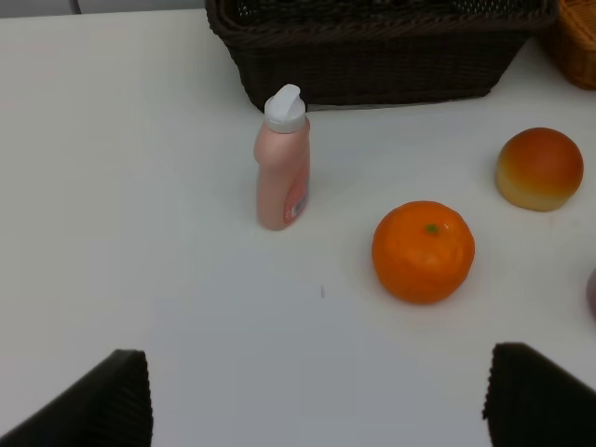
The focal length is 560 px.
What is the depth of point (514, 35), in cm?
48.0
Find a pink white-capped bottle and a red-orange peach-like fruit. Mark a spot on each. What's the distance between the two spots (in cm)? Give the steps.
Pink white-capped bottle: pixel (282, 163), depth ≈ 39.6 cm
Red-orange peach-like fruit: pixel (540, 169), depth ≈ 44.7 cm
Gap in the image plane ≈ 20.1 cm
Depth gap = 44.7 - 39.6 = 5.1 cm
Straight-line distance = √(gap in the image plane² + depth gap²) = √(20.1² + 5.1²) = 20.7 cm
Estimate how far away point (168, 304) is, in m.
0.411
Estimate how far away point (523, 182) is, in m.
0.455
